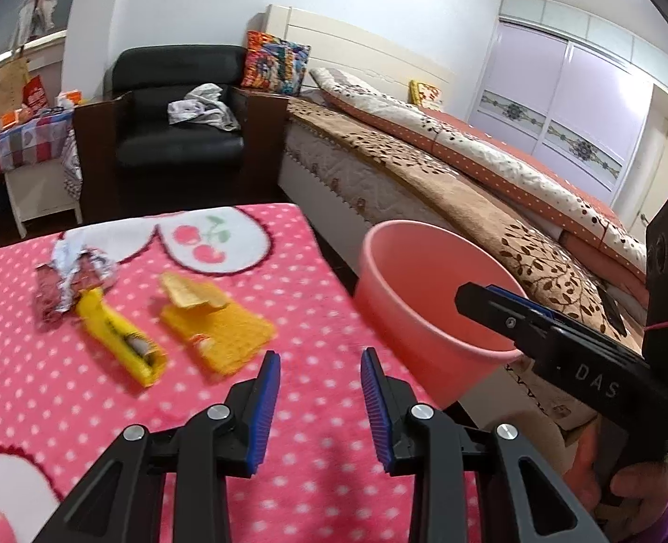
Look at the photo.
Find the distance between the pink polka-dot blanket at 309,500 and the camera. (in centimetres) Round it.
13 cm
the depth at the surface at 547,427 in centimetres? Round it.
43 cm
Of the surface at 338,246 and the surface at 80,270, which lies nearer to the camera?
the surface at 80,270
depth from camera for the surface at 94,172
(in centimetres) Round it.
79 cm
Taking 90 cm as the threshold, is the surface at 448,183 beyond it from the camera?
no
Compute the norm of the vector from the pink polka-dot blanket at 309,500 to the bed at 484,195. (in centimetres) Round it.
78 cm
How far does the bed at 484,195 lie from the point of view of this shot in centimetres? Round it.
69 cm
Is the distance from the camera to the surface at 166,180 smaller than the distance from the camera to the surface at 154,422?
no
